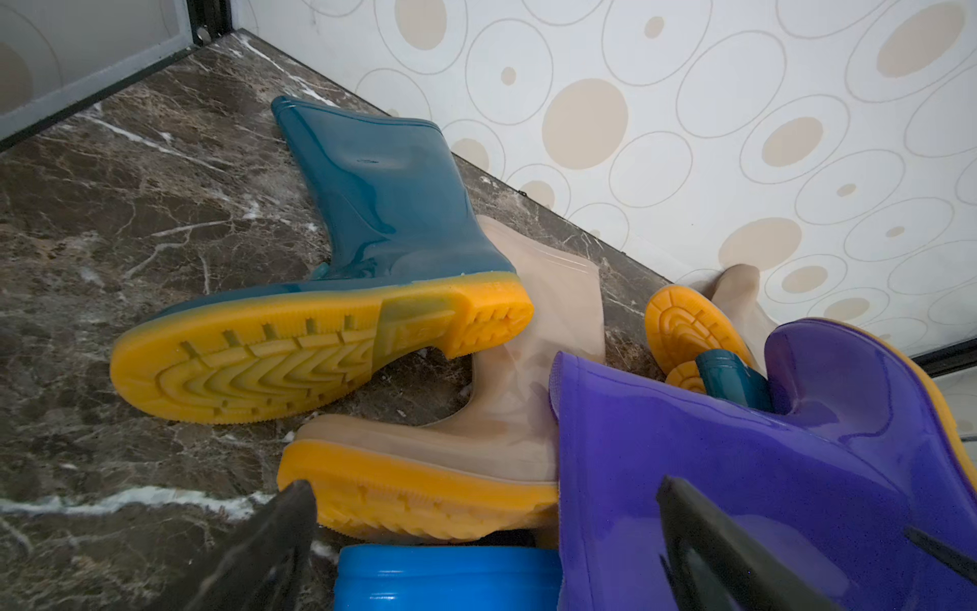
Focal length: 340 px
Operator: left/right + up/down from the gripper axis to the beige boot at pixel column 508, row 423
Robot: Right by 1.5 centimeters; down by 7.8 centimeters.
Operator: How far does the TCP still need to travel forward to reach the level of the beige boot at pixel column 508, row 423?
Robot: Roughly 10.5 centimeters.
